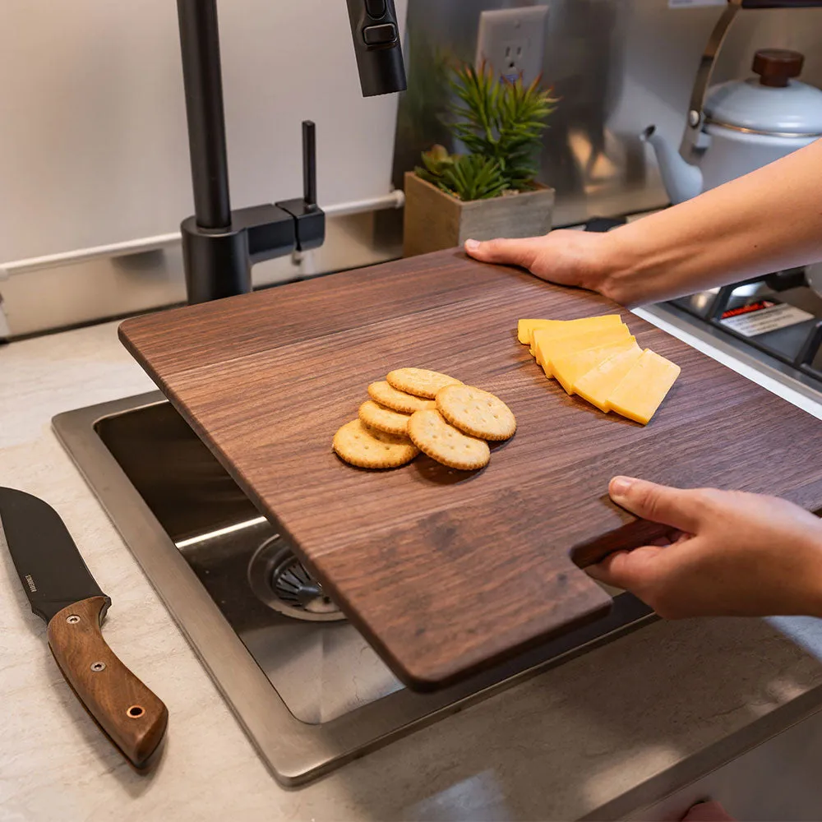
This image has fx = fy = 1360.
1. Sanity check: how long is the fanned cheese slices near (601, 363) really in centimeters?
10.9 centimeters
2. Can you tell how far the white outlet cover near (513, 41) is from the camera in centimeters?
123.1 centimeters
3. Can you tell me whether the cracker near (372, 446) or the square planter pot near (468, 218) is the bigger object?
The square planter pot
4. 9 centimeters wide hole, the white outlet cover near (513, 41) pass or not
Yes
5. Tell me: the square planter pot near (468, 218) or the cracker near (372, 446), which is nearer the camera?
The cracker
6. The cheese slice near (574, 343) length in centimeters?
6.4 centimeters
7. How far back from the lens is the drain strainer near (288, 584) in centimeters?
106.7 centimeters
